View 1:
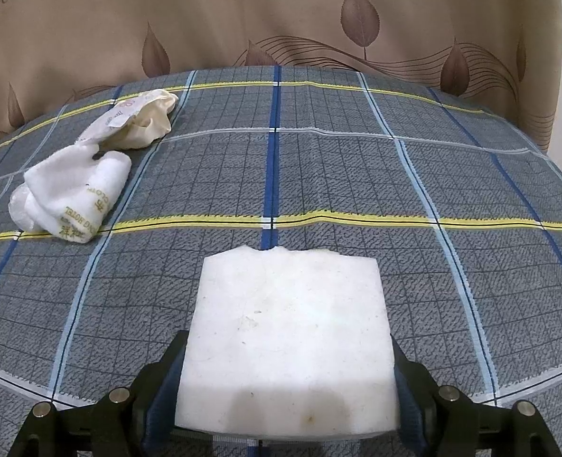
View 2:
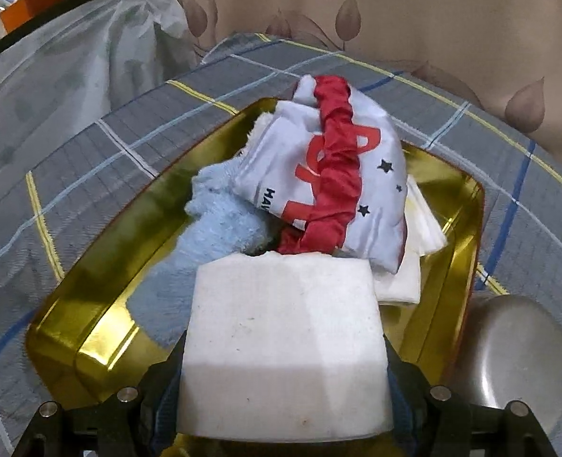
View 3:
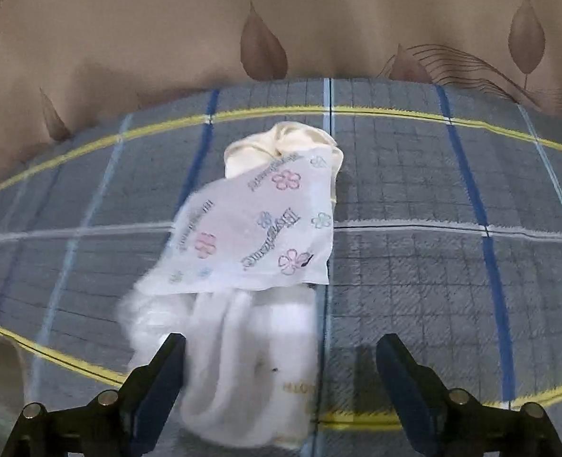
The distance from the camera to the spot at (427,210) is one hundred sixty-eight millimetres.
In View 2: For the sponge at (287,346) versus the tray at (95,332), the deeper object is the tray.
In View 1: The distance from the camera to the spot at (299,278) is one hundred eight millimetres.
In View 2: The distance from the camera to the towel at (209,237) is one hundred thirty-seven millimetres.
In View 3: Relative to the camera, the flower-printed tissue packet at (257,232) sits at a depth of one hundred forty-eight millimetres.
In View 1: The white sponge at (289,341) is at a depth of ninety millimetres.
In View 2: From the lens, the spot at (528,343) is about one hundred one millimetres away.
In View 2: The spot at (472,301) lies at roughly one hundred forty-nine millimetres from the camera.
